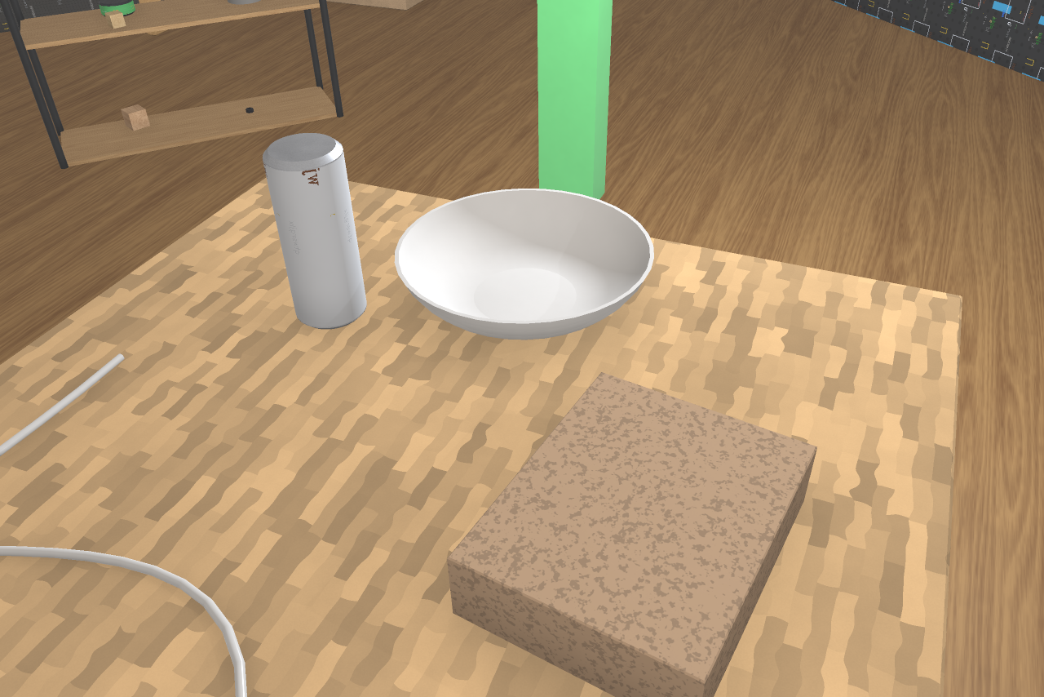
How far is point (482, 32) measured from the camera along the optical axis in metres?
3.154

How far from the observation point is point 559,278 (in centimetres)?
68.9

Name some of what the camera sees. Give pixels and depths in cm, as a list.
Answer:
- can (316,228): 59.4 cm
- box (634,541): 42.7 cm

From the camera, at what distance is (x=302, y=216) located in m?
0.587

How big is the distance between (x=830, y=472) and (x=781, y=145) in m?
1.994

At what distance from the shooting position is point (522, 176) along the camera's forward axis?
223.5cm

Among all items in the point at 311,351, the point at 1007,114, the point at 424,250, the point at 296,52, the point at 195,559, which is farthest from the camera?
the point at 296,52

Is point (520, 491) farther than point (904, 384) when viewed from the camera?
No

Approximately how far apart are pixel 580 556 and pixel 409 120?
227.3 centimetres

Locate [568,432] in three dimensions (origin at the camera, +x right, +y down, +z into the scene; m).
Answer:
(0.026, 0.047, 0.490)

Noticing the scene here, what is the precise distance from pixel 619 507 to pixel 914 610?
158 mm

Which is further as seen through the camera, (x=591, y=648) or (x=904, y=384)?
(x=904, y=384)

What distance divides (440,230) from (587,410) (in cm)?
25.4

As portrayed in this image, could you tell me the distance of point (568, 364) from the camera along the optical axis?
24.00 inches

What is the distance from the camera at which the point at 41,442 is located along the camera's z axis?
0.557 meters

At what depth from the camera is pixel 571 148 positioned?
2012 mm

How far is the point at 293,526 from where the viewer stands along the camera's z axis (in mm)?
498

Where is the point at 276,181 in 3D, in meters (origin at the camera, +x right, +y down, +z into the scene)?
(-0.161, -0.109, 0.576)
